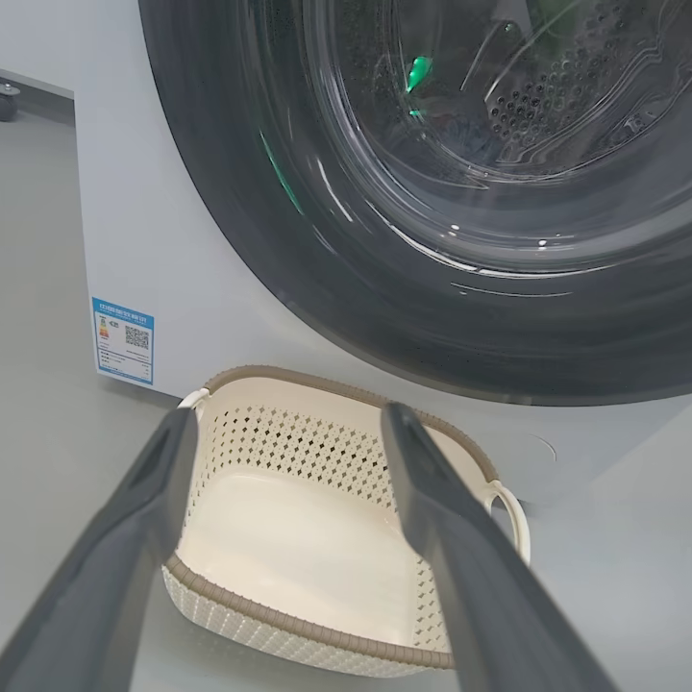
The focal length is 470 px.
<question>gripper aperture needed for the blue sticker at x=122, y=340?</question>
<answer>60mm.</answer>
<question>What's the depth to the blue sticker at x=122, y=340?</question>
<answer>458mm.</answer>
